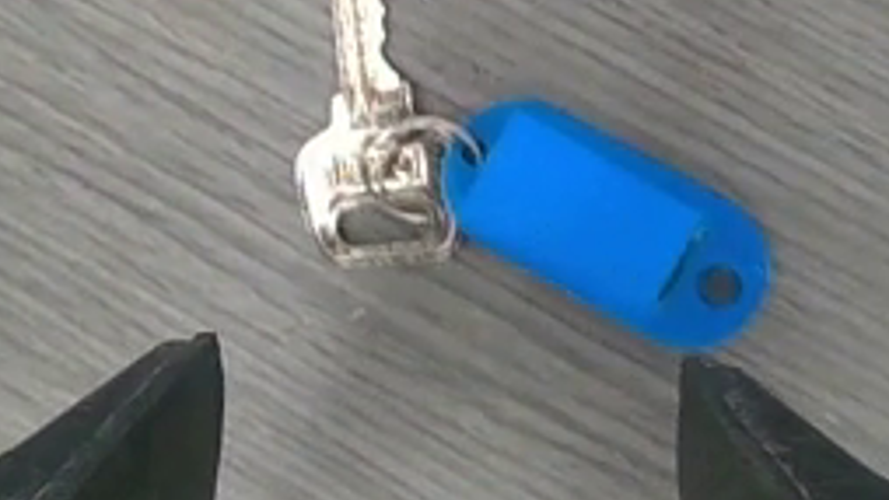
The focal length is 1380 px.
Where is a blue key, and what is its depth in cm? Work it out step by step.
Position in the image: (575, 208)
Edges: (455, 144), (759, 304)
Span in pixels = sqrt((759 - 455)^2 + (304 - 144)^2) = 344 px
Actual span ≈ 4.9 cm
Distance = focal length * actual span / span in pixels = 1380 * 4.9 / 344 = 19.7 cm
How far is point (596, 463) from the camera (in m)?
0.20
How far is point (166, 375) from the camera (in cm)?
13.4
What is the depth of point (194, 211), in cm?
20.9
